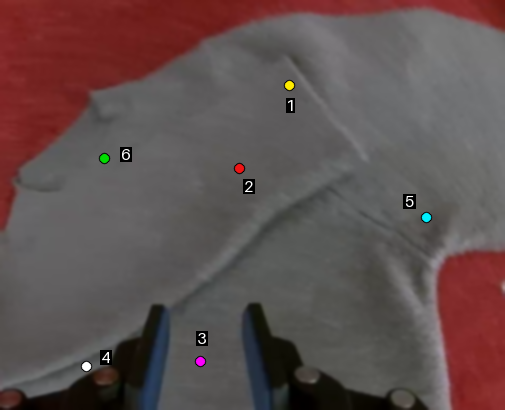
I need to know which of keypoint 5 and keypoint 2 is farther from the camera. keypoint 2
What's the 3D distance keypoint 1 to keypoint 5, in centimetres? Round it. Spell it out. nine centimetres
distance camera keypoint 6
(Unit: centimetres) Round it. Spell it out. twenty-three centimetres
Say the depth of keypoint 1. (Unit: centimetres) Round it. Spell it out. sixteen centimetres
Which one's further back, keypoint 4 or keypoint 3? keypoint 4
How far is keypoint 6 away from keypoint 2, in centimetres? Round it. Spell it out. twelve centimetres
